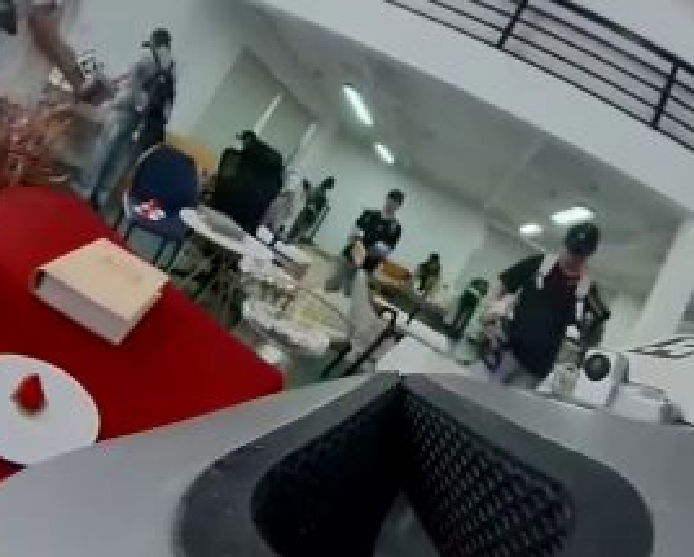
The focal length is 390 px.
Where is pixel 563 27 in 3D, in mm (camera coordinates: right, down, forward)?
(1918, -2166, 2668)

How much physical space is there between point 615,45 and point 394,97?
7.999 ft

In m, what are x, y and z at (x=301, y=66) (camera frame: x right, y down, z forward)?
(-0.671, -2.827, 4.764)

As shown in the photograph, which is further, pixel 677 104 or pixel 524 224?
pixel 524 224

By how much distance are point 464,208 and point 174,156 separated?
13.393 feet

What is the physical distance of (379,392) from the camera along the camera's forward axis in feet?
0.346

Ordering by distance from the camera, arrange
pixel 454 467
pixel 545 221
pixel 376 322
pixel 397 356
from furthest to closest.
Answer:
1. pixel 545 221
2. pixel 376 322
3. pixel 397 356
4. pixel 454 467

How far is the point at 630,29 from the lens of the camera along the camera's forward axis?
247.7 centimetres

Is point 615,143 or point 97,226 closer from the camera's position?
point 97,226

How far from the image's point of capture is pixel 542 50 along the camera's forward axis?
8.988 ft

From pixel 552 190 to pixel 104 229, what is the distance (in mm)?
4529

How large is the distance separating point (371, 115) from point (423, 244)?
6.485 ft

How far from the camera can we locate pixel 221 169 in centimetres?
263.6

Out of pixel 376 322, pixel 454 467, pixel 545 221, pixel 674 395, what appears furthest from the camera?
pixel 545 221

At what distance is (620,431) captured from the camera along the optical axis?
7.8cm

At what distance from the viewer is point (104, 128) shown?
2.910m

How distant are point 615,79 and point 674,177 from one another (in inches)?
39.75

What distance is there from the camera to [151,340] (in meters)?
0.644

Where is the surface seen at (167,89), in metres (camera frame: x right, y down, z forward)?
(-1.518, -1.474, 2.838)

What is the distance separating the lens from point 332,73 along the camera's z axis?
4.486 metres

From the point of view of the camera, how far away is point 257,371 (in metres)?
0.763

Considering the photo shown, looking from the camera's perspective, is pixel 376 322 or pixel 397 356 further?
pixel 376 322

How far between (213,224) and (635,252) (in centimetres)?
446.0
